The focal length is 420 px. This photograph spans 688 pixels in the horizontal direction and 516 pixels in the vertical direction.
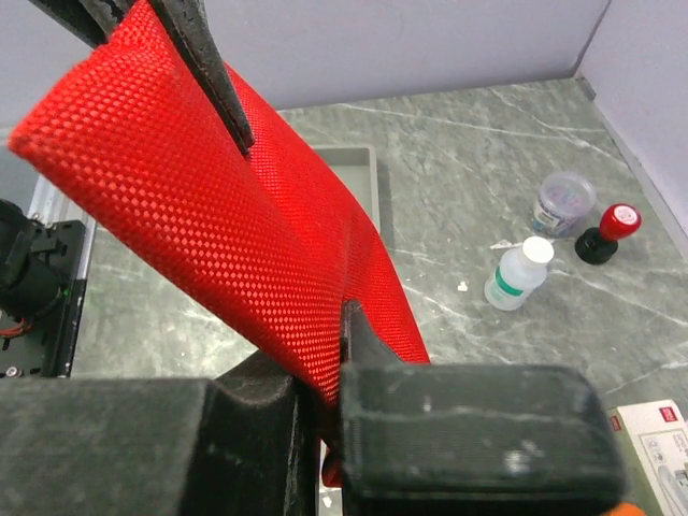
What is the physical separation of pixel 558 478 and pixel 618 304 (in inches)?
20.62

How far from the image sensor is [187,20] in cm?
8.2

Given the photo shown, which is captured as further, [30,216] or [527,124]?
[527,124]

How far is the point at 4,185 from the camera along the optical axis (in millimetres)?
568

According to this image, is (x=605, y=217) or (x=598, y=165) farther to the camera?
(x=598, y=165)

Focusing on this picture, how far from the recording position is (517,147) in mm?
585

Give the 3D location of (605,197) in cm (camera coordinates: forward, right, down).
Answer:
(54.1, 32.7, -7.5)

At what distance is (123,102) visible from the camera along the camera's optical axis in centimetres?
6.2

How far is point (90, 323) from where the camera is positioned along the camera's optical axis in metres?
0.469

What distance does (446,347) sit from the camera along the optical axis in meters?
0.448

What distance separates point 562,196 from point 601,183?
0.377 feet

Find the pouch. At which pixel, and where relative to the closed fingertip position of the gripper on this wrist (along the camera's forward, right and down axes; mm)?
(215, 215), offset (-77, -20, -24)

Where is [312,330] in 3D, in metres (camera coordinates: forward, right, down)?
(0.087, -0.008, 0.016)

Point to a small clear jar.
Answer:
(563, 202)

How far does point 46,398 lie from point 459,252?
497 mm

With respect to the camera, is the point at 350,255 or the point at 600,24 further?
the point at 600,24

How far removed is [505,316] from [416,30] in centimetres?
40.2

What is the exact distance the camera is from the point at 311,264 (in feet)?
0.322

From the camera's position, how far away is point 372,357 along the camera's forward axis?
3.50 inches
